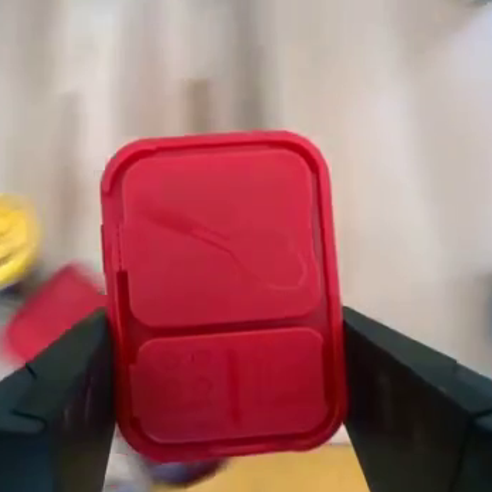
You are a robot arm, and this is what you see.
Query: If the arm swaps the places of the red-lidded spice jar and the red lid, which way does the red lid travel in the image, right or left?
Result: right
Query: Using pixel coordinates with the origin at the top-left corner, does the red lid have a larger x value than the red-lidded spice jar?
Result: no
